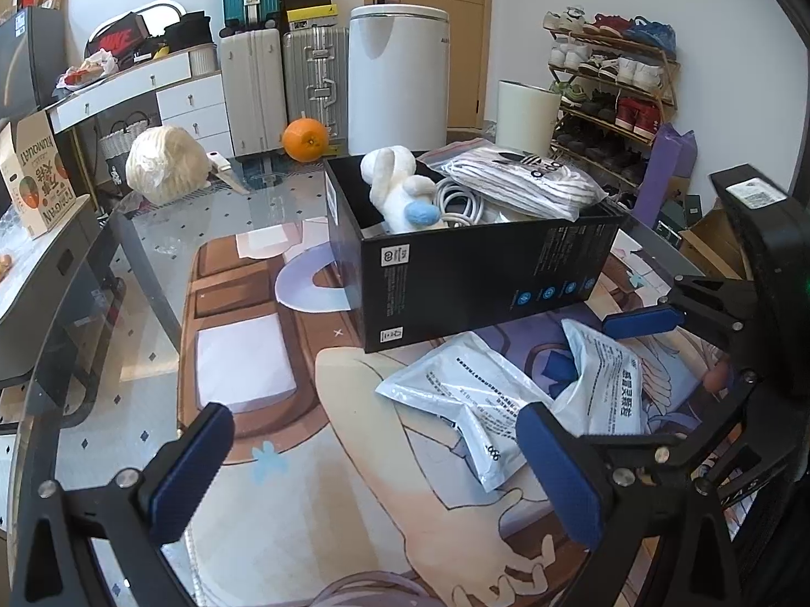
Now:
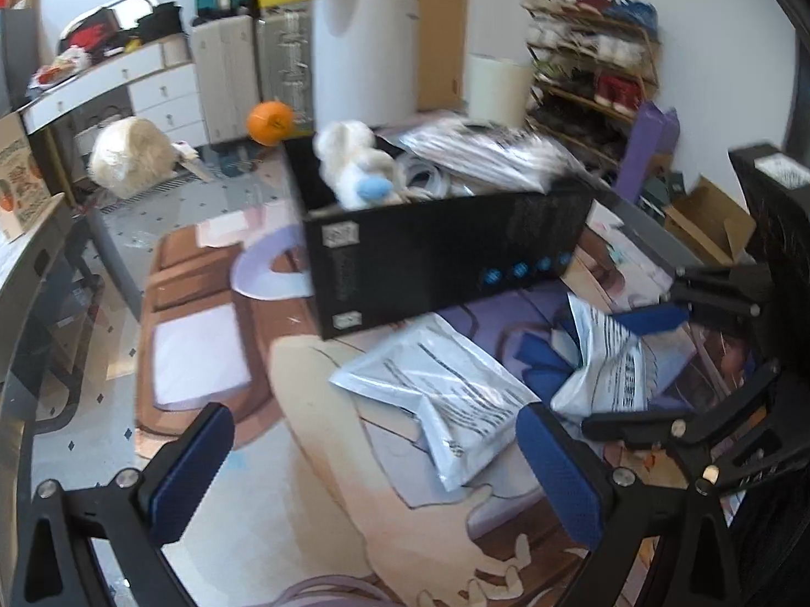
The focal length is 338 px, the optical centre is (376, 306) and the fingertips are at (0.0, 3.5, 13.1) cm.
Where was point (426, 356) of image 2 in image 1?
[464, 370]
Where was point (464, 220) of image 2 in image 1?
[500, 245]
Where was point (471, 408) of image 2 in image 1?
[504, 418]
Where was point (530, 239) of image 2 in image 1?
[558, 264]
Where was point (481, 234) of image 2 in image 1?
[515, 259]
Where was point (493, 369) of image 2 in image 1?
[523, 383]
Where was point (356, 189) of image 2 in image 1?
[405, 213]
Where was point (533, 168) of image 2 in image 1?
[563, 198]
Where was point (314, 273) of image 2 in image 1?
[364, 290]
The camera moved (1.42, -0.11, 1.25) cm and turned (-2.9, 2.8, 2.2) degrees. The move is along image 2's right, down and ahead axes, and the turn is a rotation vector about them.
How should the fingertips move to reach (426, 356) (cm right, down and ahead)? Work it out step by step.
Match in image 1: (464, 370)
Lens distortion: too large to triangulate
Estimated depth ≈ 16.3 cm
Right of the camera = (x − centre x) × depth ÷ focal length = (426 − 376) × 16.3 ÷ 338 = 2.4 cm
Down from the camera = (y − centre y) × depth ÷ focal length = (356 − 306) × 16.3 ÷ 338 = 2.4 cm
From the fingertips = (right, down, depth) − fingertips = (2.4, 2.4, 16.3) − (0.0, 3.5, 13.1) = (2.4, -1.1, 3.2) cm
Between the fingers? no
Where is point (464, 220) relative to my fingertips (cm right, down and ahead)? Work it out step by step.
Match in image 1: (500, 245)
Lens distortion: too large to triangulate
Estimated depth ≈ 15.0 cm
Right of the camera ≈ 4.1 cm
Down from the camera ≈ -4.0 cm
From the fingertips = (right, down, depth) − fingertips = (4.1, -4.0, 15.0) − (0.0, 3.5, 13.1) = (4.1, -7.5, 1.9) cm
Between the fingers? no
